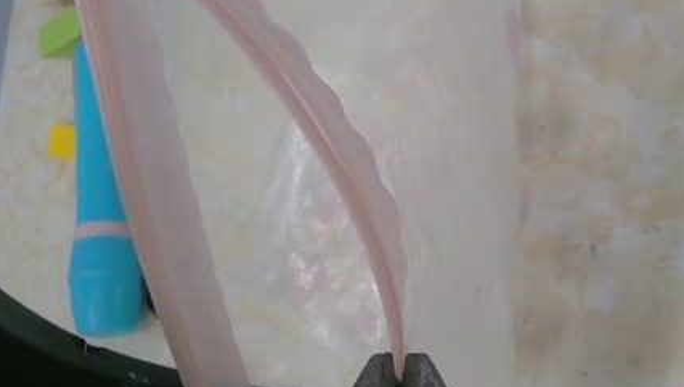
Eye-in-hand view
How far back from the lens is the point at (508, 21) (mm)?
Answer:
336
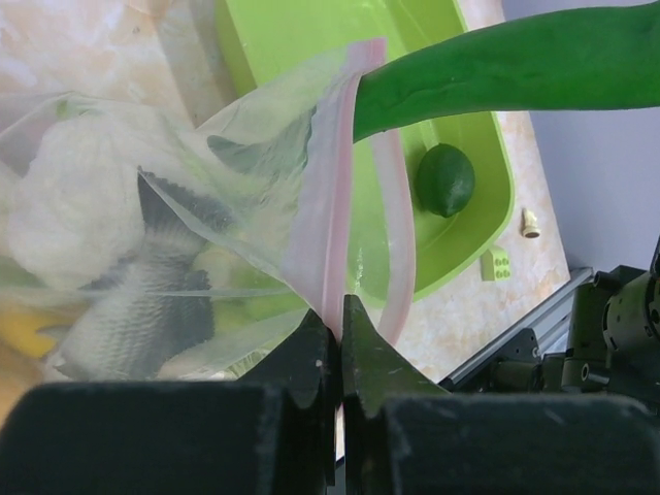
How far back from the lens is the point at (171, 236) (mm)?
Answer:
276
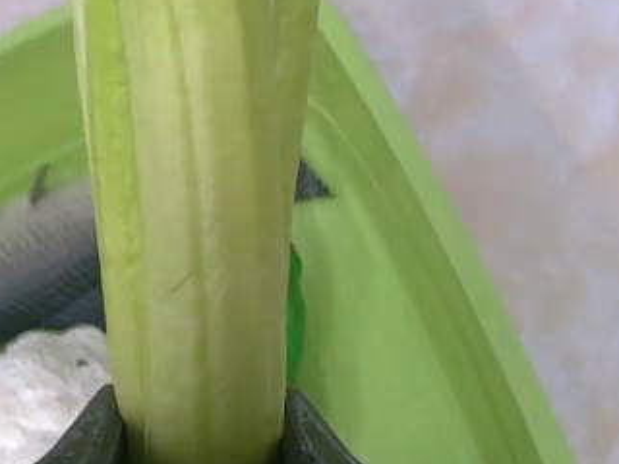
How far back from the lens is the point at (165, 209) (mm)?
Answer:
105
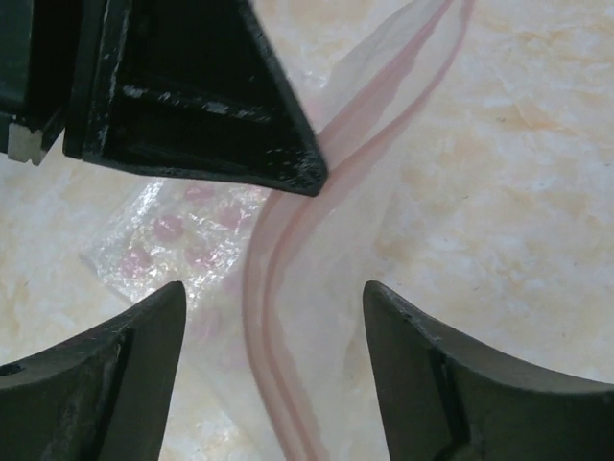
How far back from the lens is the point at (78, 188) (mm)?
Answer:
364
